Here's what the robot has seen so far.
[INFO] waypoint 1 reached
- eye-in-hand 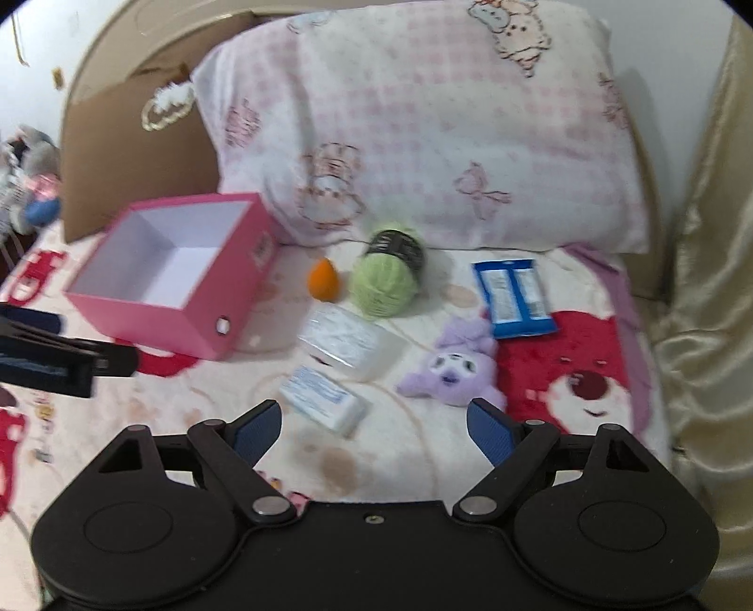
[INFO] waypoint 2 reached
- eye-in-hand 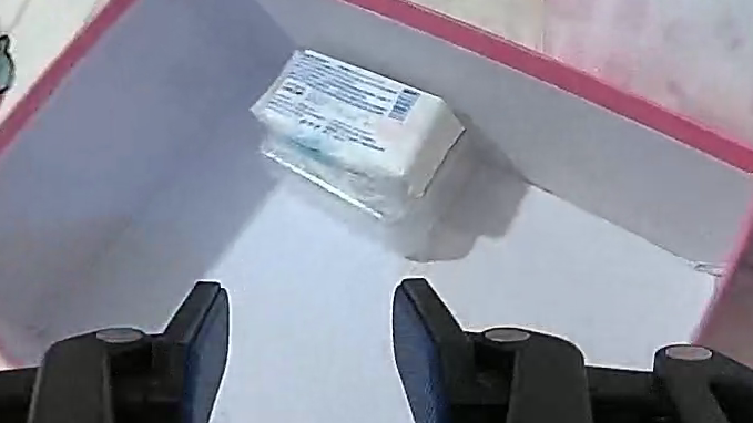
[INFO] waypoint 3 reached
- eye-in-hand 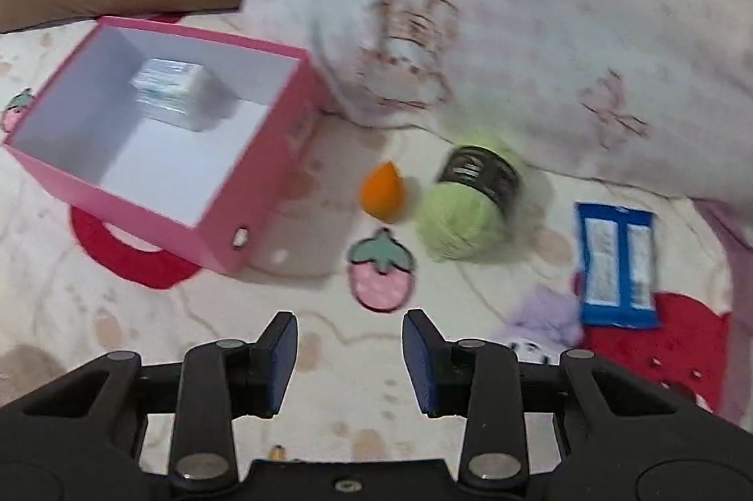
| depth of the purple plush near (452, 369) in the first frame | 30.6 centimeters |
